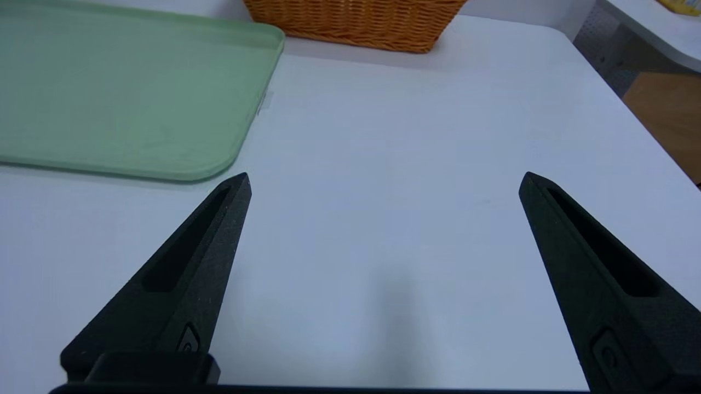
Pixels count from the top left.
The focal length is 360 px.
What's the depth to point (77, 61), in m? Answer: 0.35 metres.
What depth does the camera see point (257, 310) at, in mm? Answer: 203 millimetres.
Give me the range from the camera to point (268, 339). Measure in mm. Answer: 193 millimetres.
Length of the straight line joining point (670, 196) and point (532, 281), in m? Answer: 0.19 metres.
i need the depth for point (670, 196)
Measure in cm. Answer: 31 centimetres.
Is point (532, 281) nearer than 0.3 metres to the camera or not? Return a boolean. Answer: True
